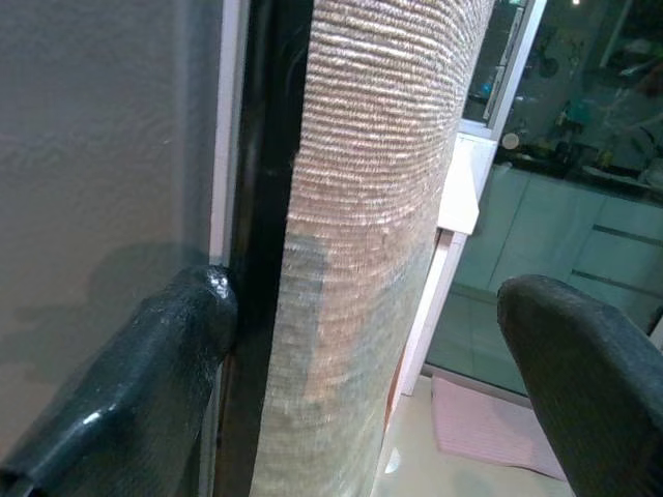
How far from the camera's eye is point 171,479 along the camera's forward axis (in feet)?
0.240

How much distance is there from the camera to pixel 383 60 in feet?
0.264

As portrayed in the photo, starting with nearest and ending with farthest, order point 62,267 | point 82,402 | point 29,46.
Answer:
point 82,402 → point 29,46 → point 62,267

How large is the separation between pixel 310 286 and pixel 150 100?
5.1 cm

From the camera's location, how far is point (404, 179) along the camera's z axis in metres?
0.101

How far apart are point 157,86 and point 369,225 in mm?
53

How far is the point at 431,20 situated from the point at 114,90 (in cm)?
6.5

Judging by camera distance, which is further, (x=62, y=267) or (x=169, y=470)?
(x=62, y=267)

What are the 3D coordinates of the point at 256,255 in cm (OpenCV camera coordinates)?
(-1.6, 0.1, 8.8)

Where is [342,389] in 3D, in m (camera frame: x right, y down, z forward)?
(0.002, 0.040, 0.119)

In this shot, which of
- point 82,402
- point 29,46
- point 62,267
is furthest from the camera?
point 62,267

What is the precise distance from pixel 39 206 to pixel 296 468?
95 mm

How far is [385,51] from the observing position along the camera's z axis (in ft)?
0.261

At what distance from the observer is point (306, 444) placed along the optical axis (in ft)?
0.388

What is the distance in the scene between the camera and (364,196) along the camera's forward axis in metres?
0.094

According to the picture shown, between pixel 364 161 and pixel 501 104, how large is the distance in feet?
3.277

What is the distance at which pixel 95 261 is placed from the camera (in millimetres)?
104

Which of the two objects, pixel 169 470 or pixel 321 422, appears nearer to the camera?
pixel 169 470

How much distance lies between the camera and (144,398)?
0.200ft

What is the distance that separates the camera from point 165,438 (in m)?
0.068

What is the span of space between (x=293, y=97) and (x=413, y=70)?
1.08 inches

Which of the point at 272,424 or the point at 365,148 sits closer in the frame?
the point at 365,148

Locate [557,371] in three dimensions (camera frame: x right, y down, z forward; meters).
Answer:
(0.041, 0.023, 0.078)
